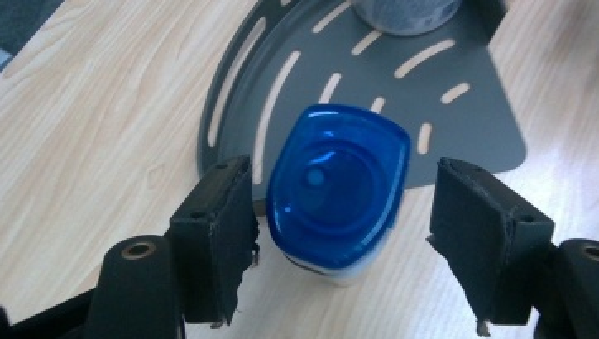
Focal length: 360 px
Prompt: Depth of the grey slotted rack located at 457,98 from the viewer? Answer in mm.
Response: 266 millimeters

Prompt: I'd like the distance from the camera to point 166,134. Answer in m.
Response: 0.290 meters

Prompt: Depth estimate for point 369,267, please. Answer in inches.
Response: 9.3 inches

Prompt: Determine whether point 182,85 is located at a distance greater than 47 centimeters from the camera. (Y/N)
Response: N

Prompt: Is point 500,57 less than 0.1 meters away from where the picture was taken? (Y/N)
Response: N

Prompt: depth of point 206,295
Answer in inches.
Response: 3.0 inches

